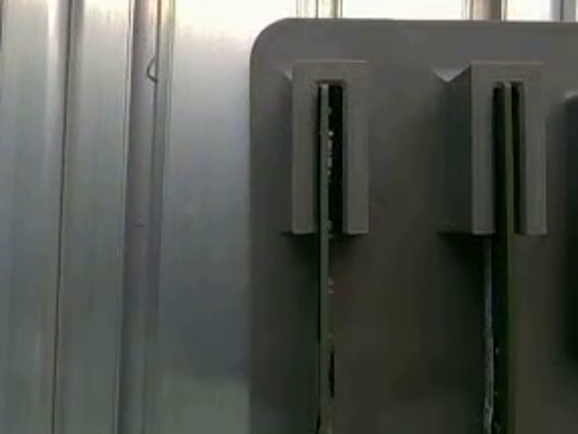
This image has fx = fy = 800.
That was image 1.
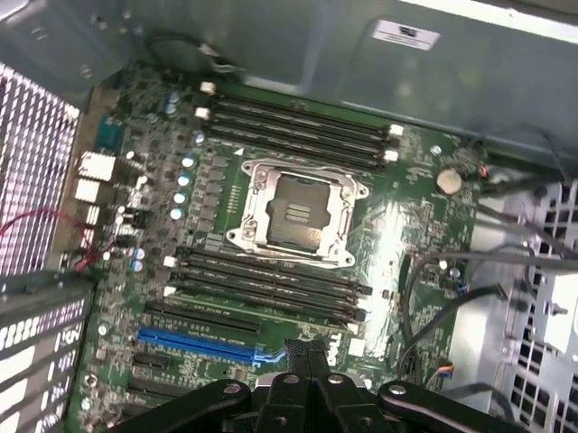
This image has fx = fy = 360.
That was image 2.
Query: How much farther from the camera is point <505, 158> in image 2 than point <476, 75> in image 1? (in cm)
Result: 15.0 centimeters
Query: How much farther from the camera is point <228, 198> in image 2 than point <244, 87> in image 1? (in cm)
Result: 9.8 centimeters
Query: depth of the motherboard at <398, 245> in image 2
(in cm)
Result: ~28.8 centimeters
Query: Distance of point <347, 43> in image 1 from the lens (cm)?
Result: ~18.3 centimeters
